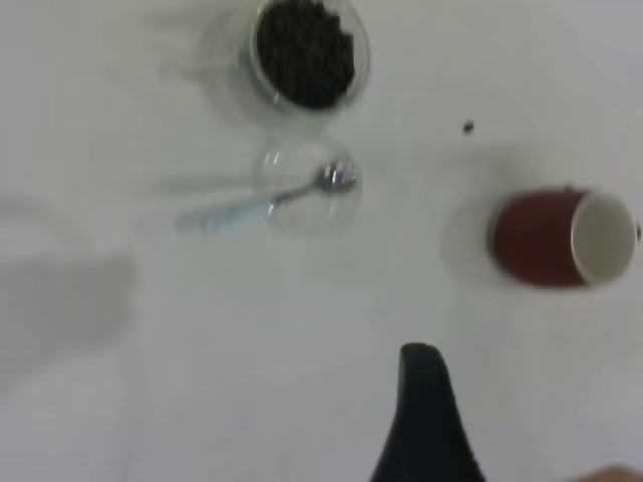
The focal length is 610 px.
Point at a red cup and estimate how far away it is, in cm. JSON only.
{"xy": [537, 239], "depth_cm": 50.6}
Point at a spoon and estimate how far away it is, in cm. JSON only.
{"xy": [231, 210], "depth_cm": 46.0}
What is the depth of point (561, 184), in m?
0.60
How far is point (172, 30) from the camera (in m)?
0.44
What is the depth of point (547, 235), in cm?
49.8
